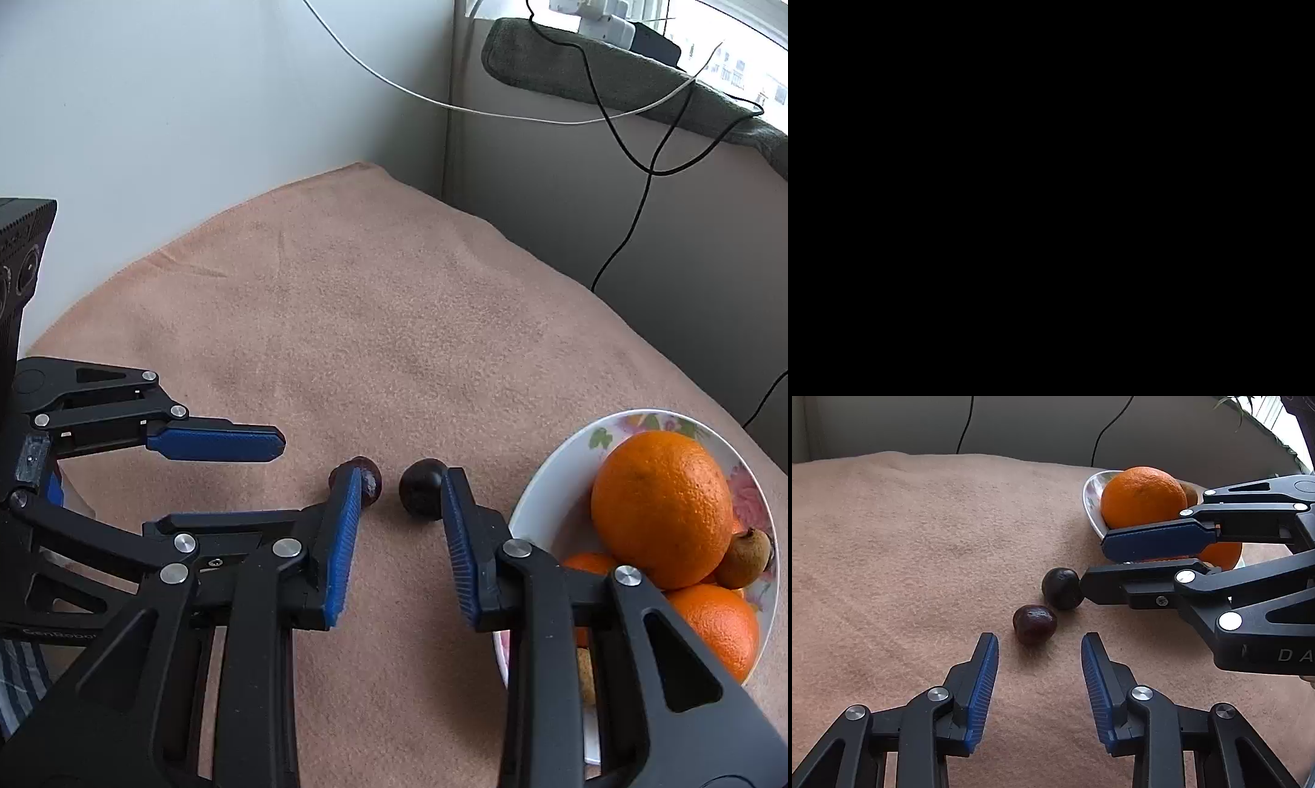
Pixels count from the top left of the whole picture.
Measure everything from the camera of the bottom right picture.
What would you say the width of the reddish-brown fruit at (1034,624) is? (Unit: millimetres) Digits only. 24
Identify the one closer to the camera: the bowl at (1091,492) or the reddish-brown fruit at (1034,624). reddish-brown fruit
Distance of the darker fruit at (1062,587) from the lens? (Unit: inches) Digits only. 7
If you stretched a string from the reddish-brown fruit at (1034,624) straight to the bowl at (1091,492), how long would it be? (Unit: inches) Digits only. 5
